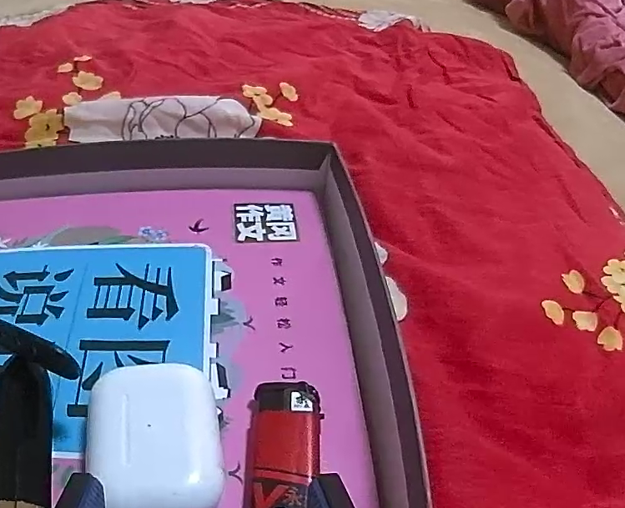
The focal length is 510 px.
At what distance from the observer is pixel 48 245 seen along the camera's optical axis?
23.3cm

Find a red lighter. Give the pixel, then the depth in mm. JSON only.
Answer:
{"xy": [282, 490], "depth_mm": 145}

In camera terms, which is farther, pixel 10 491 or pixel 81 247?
pixel 81 247

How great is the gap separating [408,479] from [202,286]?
0.405 ft

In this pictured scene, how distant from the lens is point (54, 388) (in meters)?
0.171

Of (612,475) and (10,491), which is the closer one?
(10,491)

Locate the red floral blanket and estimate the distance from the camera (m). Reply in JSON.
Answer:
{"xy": [511, 198], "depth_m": 0.333}

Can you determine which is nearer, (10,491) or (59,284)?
(10,491)

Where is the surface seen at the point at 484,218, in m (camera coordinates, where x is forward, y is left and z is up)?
(0.306, -0.106, 0.024)

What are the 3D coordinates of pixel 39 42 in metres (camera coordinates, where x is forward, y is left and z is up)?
(0.445, 0.261, 0.232)

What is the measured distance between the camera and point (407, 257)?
0.840 ft

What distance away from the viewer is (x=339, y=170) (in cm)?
26.2

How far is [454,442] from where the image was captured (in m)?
0.183

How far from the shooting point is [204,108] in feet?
1.100

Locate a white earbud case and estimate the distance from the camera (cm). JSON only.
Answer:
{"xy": [157, 449], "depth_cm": 14.0}

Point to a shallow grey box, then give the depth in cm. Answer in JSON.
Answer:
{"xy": [94, 157], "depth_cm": 26.0}

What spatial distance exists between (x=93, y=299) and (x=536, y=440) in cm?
20.0

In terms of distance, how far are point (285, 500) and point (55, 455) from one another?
0.267ft

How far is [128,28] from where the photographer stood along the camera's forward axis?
1.589ft

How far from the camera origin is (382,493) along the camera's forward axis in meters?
0.155

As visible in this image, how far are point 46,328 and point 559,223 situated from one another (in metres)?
0.313
